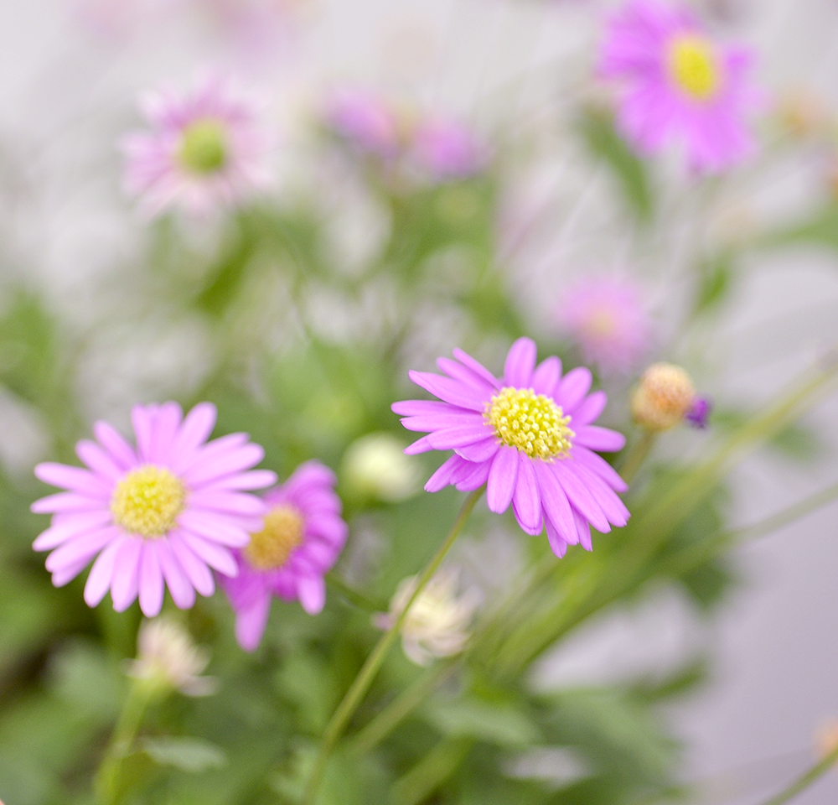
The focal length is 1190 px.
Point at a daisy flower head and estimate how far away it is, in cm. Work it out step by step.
Position in the image: (152, 508)
Opposite edges: (47, 562), (263, 451)
Size in the image = √((263 - 47)² + (562 - 451)²) = 243 px
True size ≈ 2.4 cm
Distance from the camera = focal length × true size / size in the image = 1190 × 2.4 / 243 = 11.8 cm
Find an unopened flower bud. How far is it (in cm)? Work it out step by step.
Position in the image: (431, 617)
Opposite edges: (401, 644), (474, 590)
Size in the image = √((474 - 401)² + (644 - 590)²) = 91 px
True size ≈ 1.1 cm
Distance from the camera = focal length × true size / size in the image = 1190 × 1.1 / 91 = 14.4 cm
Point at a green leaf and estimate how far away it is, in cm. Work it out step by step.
Position in the image: (483, 721)
Opposite edges: (425, 710), (540, 733)
Size in the image = √((540 - 425)² + (733 - 710)²) = 117 px
True size ≈ 1.4 cm
Distance from the camera = focal length × true size / size in the image = 1190 × 1.4 / 117 = 14.2 cm
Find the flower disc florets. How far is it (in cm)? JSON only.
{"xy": [530, 423], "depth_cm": 11.6}
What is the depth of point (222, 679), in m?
0.16
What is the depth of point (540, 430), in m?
0.12
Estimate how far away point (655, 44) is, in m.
0.17
